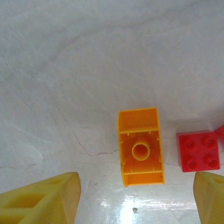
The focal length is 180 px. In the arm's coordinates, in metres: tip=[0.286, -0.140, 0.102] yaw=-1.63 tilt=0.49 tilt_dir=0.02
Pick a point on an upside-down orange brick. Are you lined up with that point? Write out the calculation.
Upside-down orange brick: at (141, 147)
Where the gripper would land: (138, 161)
Error right in the image ≈ 0.002 m
Error up in the image ≈ 0.010 m
Image right, in the arm's axes = (cos(yaw), sin(yaw)) = (cos(-1.63), sin(-1.63)) = (-0.059, -0.998)
Image up, in the arm's axes = (-sin(yaw), cos(yaw)) = (0.998, -0.059)
Move = error right · image right + error up · image up = 0.002 · (-0.059, -0.998) + 0.010 · (0.998, -0.059) = (0.010, -0.003) m
Goal = tip + move = (0.286, -0.140) + (0.010, -0.003) = (0.296, -0.143) m
Length of the move = √(0.010² + (-0.003)²) = 0.010 m
Lined up (within 0.02 m)? 0.010 < 0.02, so yes
